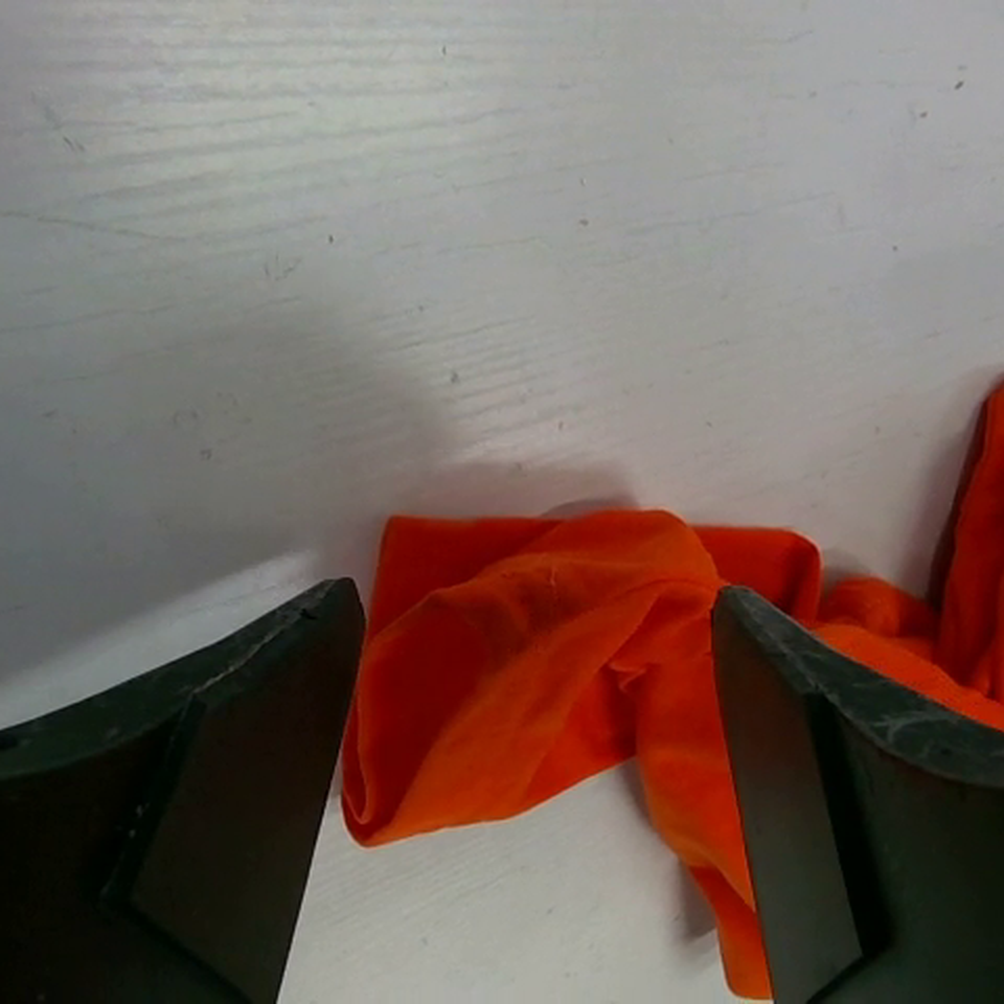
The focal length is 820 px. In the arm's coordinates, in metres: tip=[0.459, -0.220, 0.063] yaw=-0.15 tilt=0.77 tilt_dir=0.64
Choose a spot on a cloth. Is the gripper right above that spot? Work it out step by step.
Cloth: at (538, 657)
Where the gripper would land: (481, 565)
Error right in the picture ≈ 0.006 m
Error up in the picture ≈ -0.017 m
Picture right, in the arm's axes = (cos(yaw), sin(yaw)) = (cos(-0.15), sin(-0.15)) = (0.989, -0.149)
Picture up, in the arm's axes = (-sin(yaw), cos(yaw)) = (0.149, 0.989)
Move = error right · picture right + error up · picture up = 0.006 · (0.989, -0.149) + (-0.017) · (0.149, 0.989) = (0.003, -0.018) m
Target = tip + move = (0.459, -0.220) + (0.003, -0.018) = (0.462, -0.238) m
Length of the move = √(0.003² + (-0.018)²) = 0.018 m
Lined up (within 0.02 m)? 0.018 < 0.02, so yes
